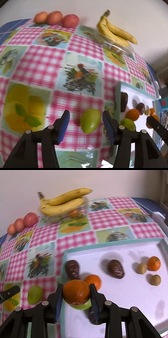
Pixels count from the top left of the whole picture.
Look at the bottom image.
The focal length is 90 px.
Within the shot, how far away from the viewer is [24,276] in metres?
0.248

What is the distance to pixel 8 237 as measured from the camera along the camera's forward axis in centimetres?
44.4

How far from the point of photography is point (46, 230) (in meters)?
0.342

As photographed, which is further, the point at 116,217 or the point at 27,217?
the point at 27,217

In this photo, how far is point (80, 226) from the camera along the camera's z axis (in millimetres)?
304

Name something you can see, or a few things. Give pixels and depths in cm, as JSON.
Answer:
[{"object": "white tray", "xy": [132, 251], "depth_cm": 22.2}]

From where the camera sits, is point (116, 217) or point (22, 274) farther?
point (116, 217)

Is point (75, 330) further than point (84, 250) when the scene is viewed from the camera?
No

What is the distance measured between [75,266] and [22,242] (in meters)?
0.311

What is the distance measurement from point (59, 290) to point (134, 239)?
21.1 centimetres

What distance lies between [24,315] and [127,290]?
19.4 cm

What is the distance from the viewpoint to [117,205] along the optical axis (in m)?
0.361

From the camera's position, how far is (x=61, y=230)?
1.029 ft

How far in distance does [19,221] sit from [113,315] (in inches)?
21.37

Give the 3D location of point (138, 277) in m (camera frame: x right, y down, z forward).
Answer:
(0.130, 0.052, 0.183)

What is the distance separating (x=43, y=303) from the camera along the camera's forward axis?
7.8cm

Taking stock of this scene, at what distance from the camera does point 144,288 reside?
0.166 metres

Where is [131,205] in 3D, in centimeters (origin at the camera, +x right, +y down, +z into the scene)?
(22.8, -23.5, 34.7)
